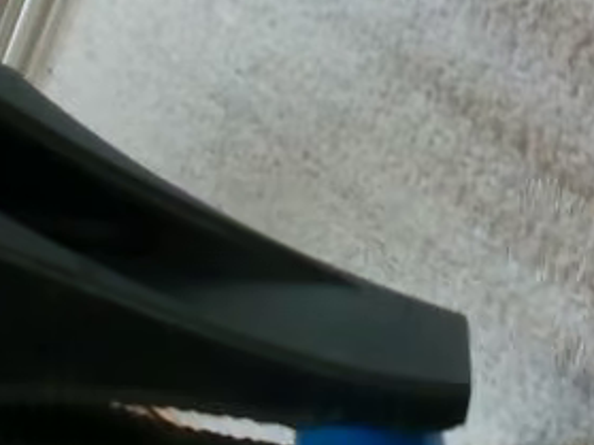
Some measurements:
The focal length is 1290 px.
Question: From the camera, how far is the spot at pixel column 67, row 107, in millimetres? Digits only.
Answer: 570

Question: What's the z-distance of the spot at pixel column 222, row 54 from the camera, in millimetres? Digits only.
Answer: 501

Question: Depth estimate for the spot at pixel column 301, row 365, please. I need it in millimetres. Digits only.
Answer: 137

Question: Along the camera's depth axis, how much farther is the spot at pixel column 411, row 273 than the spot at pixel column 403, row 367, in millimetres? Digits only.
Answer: 275

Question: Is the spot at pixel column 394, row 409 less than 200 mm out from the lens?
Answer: Yes

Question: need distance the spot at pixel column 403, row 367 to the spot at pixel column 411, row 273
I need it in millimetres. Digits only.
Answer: 276

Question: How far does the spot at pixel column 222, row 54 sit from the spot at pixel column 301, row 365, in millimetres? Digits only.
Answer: 373

